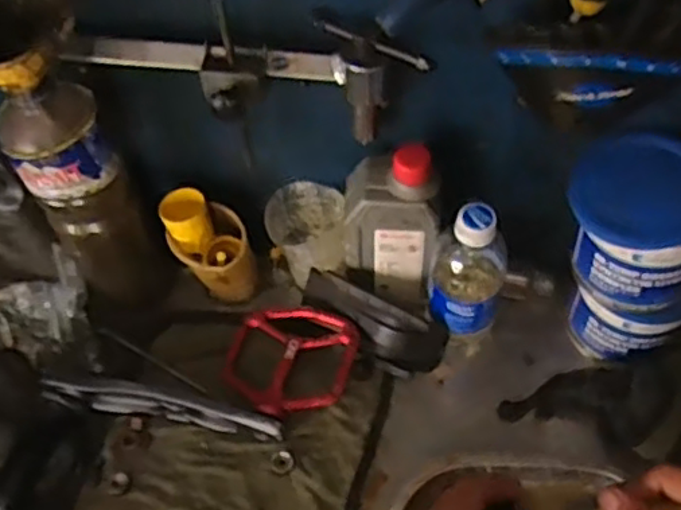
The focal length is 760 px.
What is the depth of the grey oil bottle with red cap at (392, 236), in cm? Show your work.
Edge pixels: (411, 142), (411, 309)
Actual span: about 14.4 cm
Span in the image = 309 - 142 = 167 px
Depth = focal length * actual span / span in the image = 760 * 14.4 / 167 = 65.5 cm
